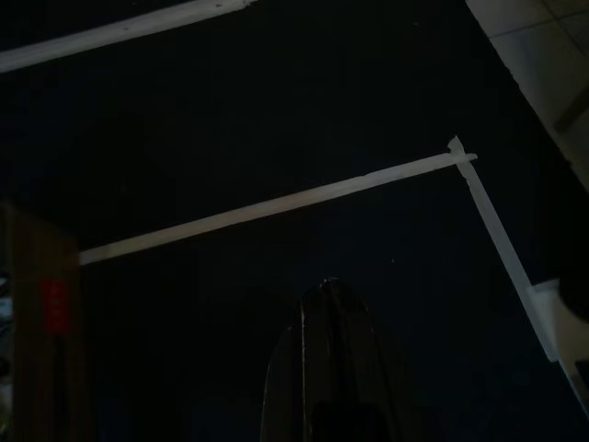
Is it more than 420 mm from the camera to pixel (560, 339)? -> yes
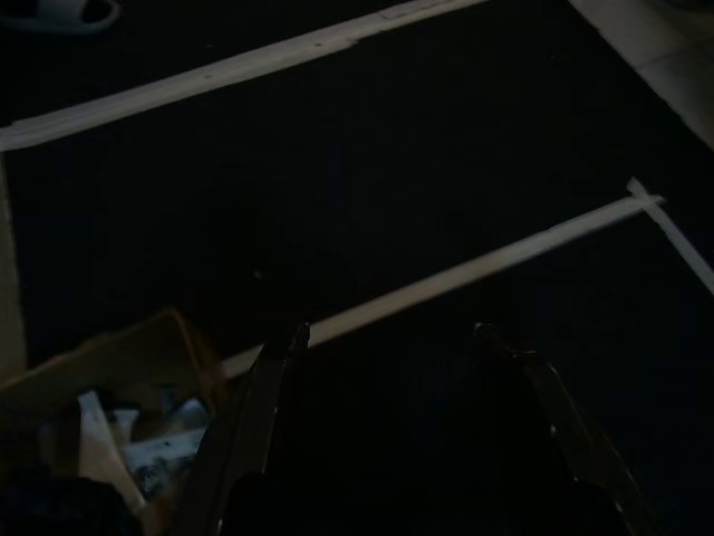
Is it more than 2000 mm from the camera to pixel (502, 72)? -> no
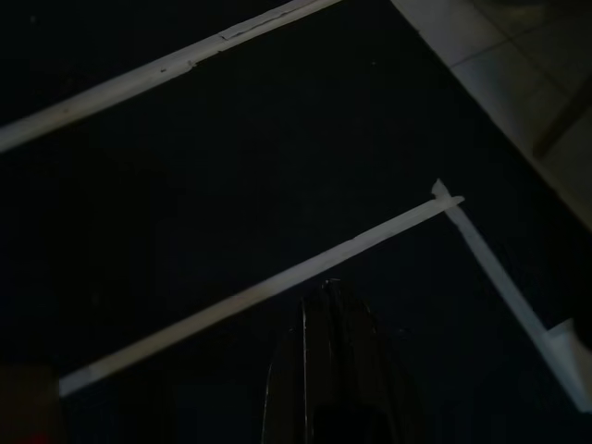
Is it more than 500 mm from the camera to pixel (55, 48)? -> yes
